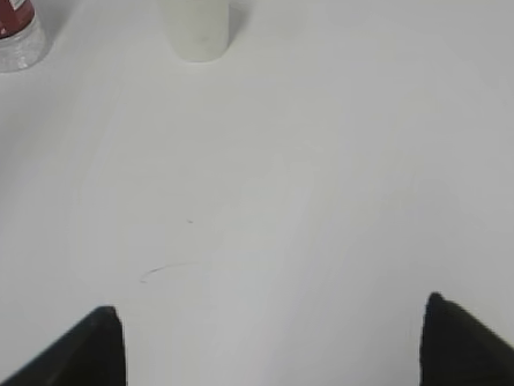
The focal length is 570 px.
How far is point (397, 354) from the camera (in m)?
0.36
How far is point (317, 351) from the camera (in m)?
0.36
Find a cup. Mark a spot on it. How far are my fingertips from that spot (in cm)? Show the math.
Where the fingertips would meet: at (273, 340), depth ≈ 12.1 cm
Cup: at (193, 9), depth ≈ 45.4 cm
Ahead = object depth - fingertip depth = 45.4 - 12.1 = 33.3 cm
Right of the fingertips ≈ -6.7 cm
Down from the fingertips ≈ -19.4 cm
Straight-line distance = sqrt(ahead^2 + right^2 + down^2) = sqrt(33.3^2 + (-6.7)^2 + (-19.4)^2) = 39.1 cm
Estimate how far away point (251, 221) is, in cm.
41.8
